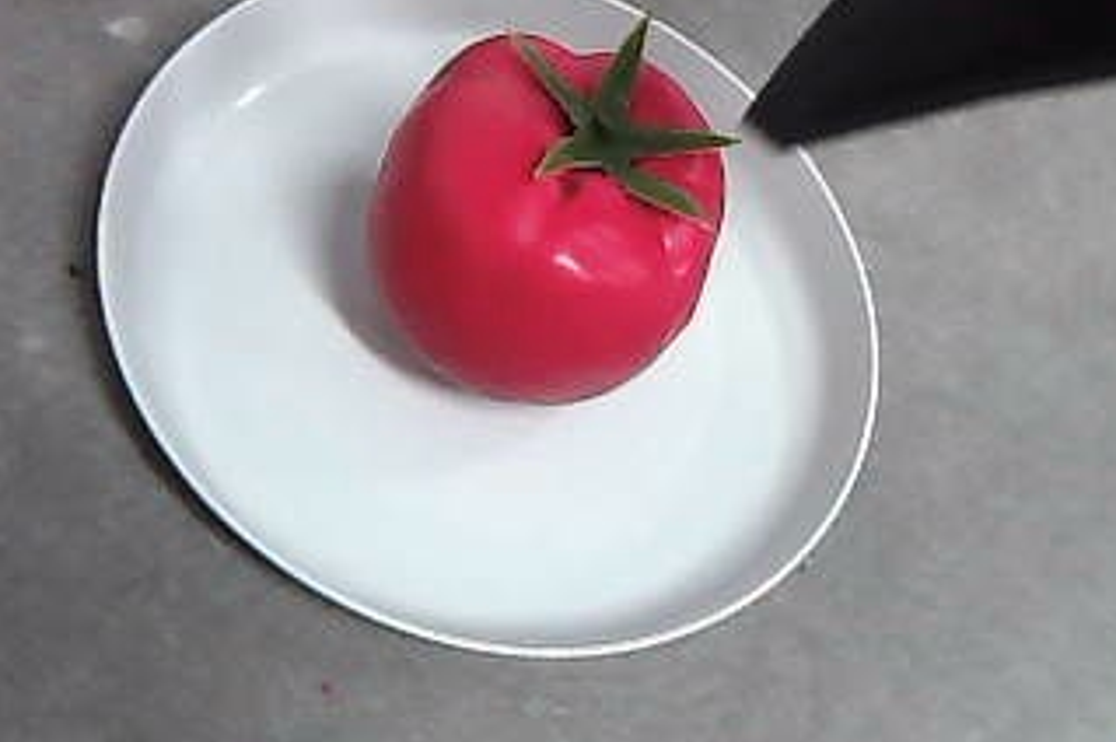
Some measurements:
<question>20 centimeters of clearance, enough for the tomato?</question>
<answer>Yes.</answer>
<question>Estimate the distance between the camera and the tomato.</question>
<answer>32.8 centimeters.</answer>
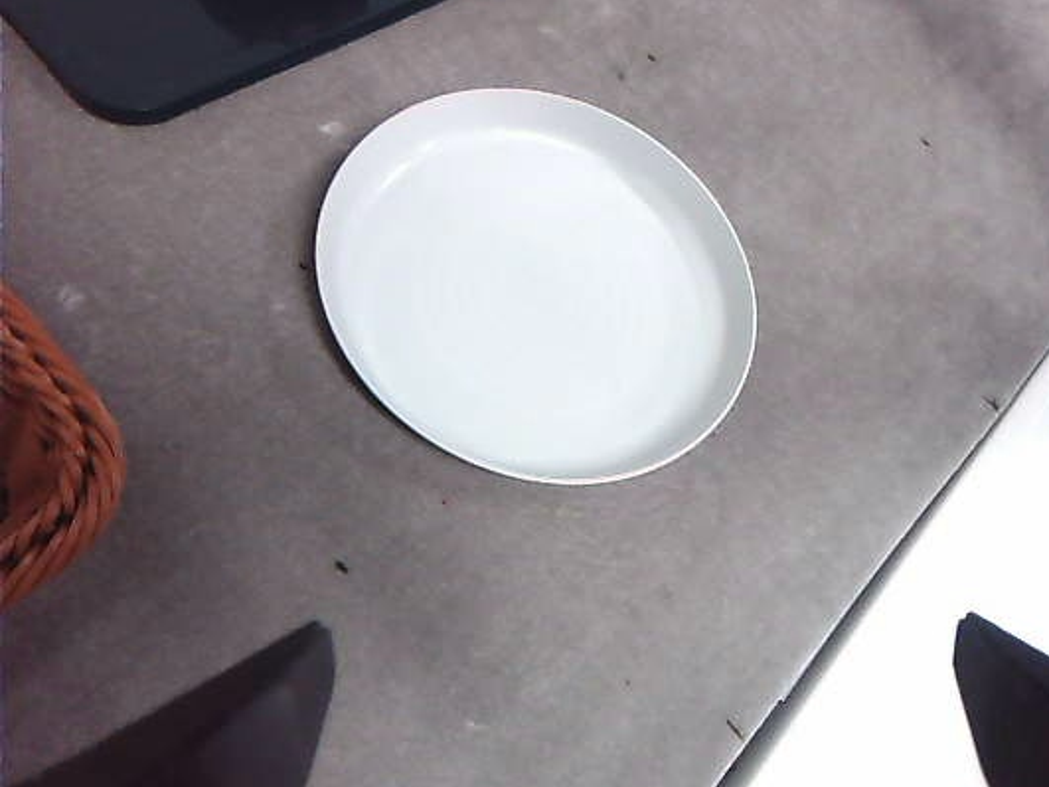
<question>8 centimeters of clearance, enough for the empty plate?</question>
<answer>No.</answer>
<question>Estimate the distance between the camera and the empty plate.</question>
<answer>38.9 centimeters.</answer>
